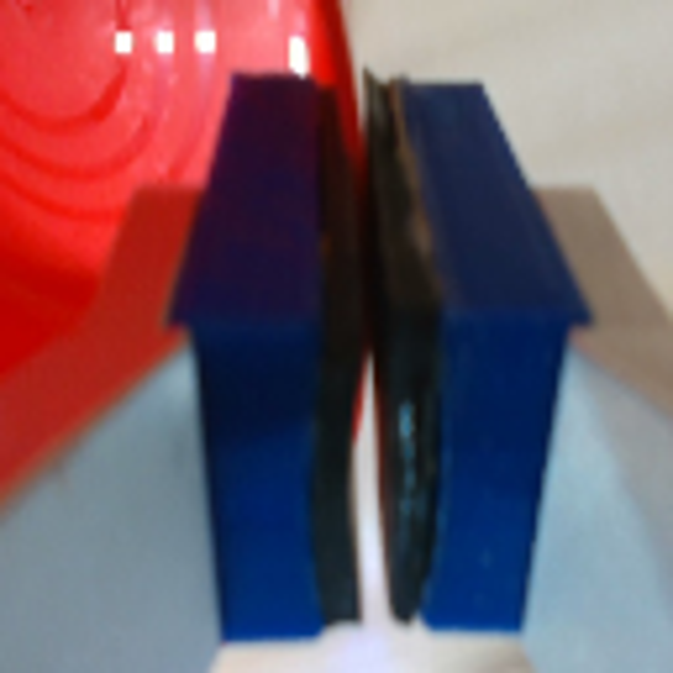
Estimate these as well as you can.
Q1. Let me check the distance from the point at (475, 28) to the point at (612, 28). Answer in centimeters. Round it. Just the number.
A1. 4

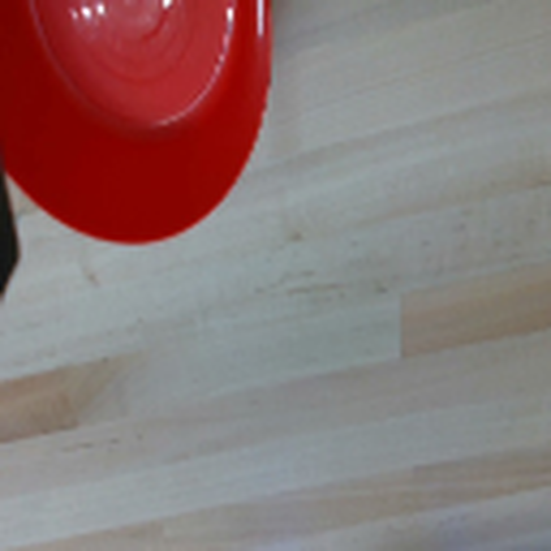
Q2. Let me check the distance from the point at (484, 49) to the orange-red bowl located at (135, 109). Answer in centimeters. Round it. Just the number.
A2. 16

